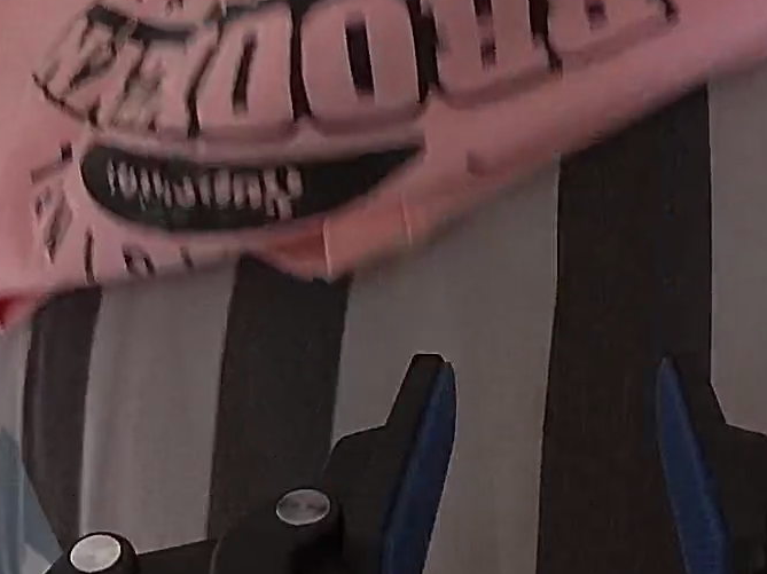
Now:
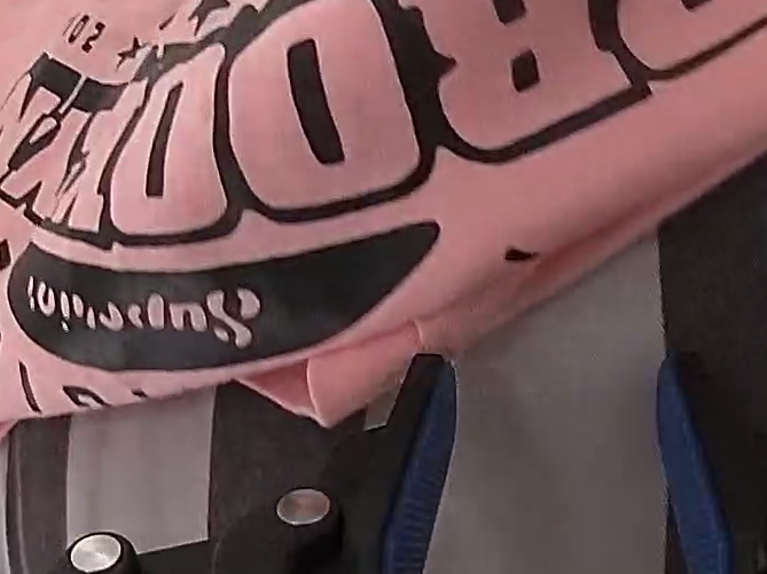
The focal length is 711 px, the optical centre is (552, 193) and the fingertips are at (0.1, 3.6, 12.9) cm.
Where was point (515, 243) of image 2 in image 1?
[474, 160]
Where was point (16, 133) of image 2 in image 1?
[76, 60]
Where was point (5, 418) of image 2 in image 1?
[45, 288]
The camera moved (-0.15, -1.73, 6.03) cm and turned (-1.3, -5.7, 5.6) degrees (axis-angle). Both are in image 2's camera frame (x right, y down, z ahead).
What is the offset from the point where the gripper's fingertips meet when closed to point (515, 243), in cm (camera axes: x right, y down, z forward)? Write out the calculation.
Same point in image 1: (474, 160)
Lens distortion: small
Without the rotation = (474, 160) rotated by (1.3, 5.7, -5.6) degrees = (541, 148)
Parallax in y = 148 - 243 = -95 px
Pixels from centre = 148 - 193 = -45 px
Depth = (focal length * move down - pixels from centre * move ahead) / parallax = (711 * (-1.73) - (-45) * 6.03) / (-95) = (-1230.03 - (-271.35)) / (-95) = -958.68 / (-95) = 10.1 cm
Right of the camera = (x - centre x) * depth / focal length = (515 - 552) * 10.1 / 711 = -0.5 cm
Down from the camera = (y - centre y) * depth / focal length = (243 - 193) * 10.1 / 711 = 0.7 cm
Offset = (right, down, depth) - fingertips = (-0.5, 0.7, 10.1) - (0.1, 3.6, 12.9) = (-0.6, -2.9, -2.8) cm
Between the fingers? no
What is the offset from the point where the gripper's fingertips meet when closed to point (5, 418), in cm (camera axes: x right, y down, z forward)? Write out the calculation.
Same point in image 1: (45, 288)
Lens distortion: too large to triangulate
Depth by eye ≈ 14.0 cm
Right of the camera ≈ -14.5 cm
Down from the camera ≈ 6.0 cm
Offset = (right, down, depth) - fingertips = (-14.5, 6.0, 14.0) - (0.1, 3.6, 12.9) = (-14.6, 2.4, 1.1) cm
Between the fingers? no
